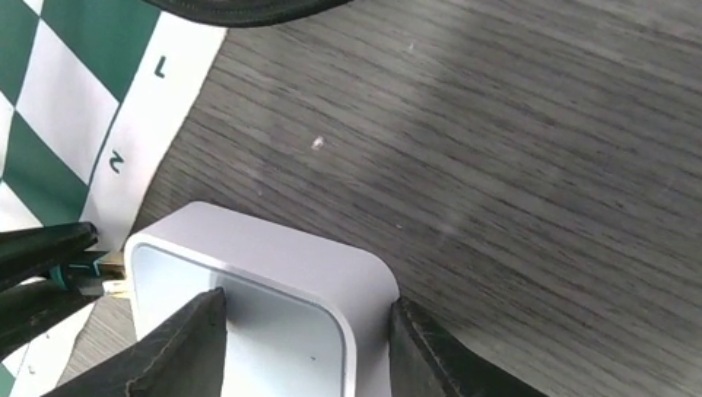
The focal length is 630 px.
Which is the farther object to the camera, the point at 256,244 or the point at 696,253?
the point at 256,244

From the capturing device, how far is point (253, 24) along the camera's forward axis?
0.14 metres

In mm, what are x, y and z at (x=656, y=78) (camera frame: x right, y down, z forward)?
(50, -19, 107)

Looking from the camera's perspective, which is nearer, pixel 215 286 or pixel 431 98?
pixel 431 98

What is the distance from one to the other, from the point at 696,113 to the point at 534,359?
0.06 meters

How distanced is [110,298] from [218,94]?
101 millimetres

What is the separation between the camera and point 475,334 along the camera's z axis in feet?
0.47

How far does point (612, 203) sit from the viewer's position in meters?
0.12

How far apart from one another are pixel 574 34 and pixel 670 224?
3.7 cm

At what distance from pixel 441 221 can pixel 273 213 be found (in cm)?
4.6

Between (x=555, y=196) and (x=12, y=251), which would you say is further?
(x=12, y=251)

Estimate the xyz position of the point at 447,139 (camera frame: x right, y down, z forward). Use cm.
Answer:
(1.9, -1.2, 13.0)

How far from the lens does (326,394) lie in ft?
0.47

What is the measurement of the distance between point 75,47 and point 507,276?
0.433 feet

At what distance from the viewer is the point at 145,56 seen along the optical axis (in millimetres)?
163

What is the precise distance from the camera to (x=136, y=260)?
16.0 centimetres

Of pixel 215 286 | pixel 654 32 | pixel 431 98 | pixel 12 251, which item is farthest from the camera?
pixel 12 251

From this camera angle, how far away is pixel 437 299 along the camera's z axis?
0.15m

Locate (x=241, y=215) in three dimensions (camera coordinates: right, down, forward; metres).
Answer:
(-0.029, 0.005, 0.166)

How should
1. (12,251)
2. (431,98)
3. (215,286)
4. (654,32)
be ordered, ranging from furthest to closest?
(12,251), (215,286), (431,98), (654,32)

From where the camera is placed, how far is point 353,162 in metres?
0.14

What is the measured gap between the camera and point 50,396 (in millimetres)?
83

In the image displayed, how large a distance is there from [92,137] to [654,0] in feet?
0.49
